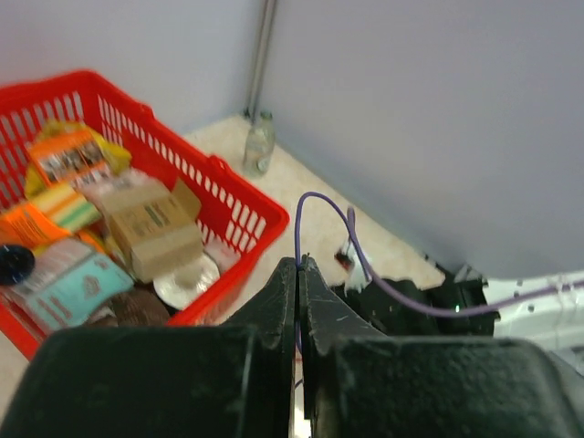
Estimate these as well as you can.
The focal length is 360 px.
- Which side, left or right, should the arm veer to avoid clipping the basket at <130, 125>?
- Right.
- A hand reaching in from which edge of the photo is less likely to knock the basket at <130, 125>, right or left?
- Right.
